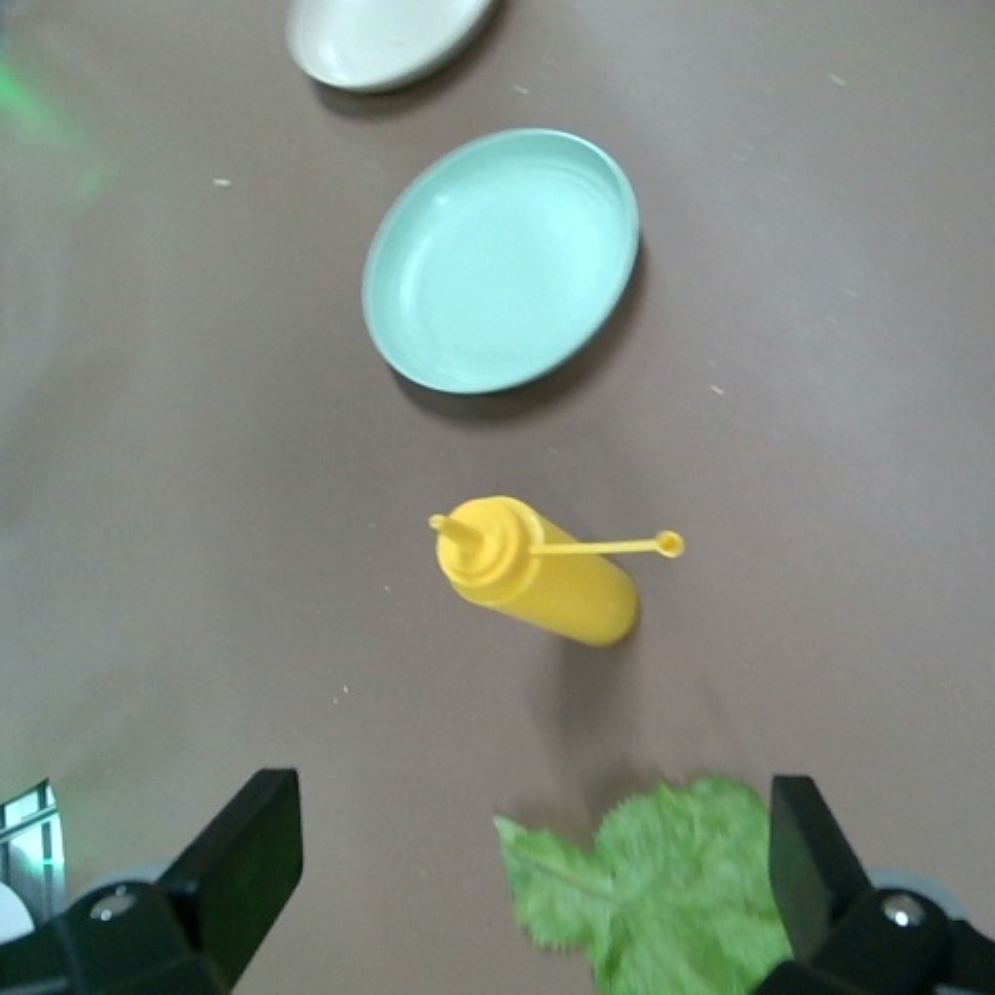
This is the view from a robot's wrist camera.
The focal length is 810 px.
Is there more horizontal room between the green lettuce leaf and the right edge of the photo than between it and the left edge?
no
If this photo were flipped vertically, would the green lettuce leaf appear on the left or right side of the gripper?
right
